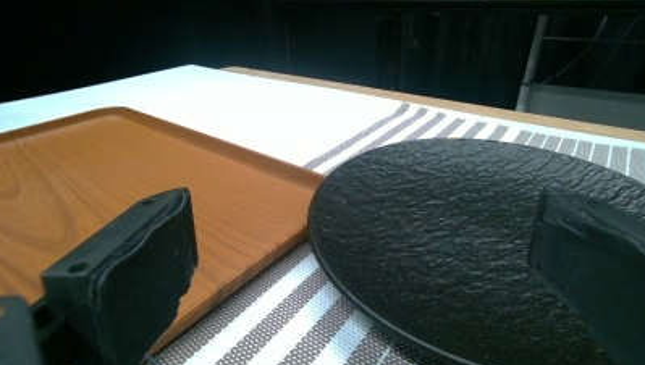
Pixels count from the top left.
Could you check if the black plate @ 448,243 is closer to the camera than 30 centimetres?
Yes.
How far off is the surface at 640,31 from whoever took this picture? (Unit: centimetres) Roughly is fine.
122 centimetres.
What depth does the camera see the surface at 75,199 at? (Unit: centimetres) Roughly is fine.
27 centimetres.
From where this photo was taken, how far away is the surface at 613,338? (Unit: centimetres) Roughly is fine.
7 centimetres.
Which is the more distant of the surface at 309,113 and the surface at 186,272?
The surface at 309,113.
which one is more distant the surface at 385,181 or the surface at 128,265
The surface at 385,181.
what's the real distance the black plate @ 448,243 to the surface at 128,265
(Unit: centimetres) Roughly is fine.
17 centimetres.
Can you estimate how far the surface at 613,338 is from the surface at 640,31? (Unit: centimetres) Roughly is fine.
168 centimetres.
